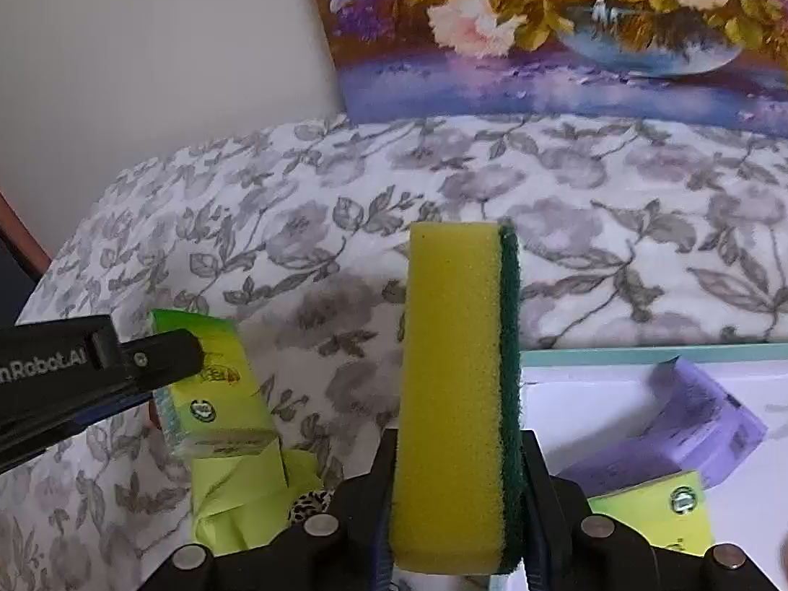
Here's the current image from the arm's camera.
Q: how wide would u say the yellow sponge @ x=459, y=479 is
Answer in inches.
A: 1.0 in
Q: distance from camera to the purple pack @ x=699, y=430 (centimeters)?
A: 17.0 cm
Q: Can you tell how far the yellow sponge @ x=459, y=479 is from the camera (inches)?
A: 3.5 in
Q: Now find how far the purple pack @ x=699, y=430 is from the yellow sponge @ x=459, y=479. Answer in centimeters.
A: 13.5 cm
